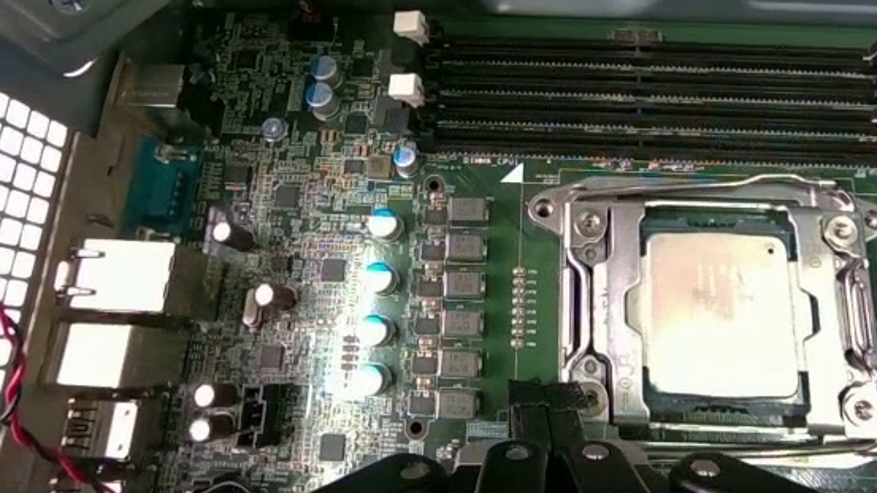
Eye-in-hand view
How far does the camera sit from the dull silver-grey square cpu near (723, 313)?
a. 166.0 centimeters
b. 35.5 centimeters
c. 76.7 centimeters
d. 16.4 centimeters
d. 16.4 centimeters

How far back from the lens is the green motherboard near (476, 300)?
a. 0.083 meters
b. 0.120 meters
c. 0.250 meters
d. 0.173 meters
d. 0.173 meters

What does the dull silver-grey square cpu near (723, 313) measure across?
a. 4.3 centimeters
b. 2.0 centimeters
a. 4.3 centimeters

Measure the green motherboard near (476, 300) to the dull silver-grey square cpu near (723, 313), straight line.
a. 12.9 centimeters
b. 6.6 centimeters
b. 6.6 centimeters

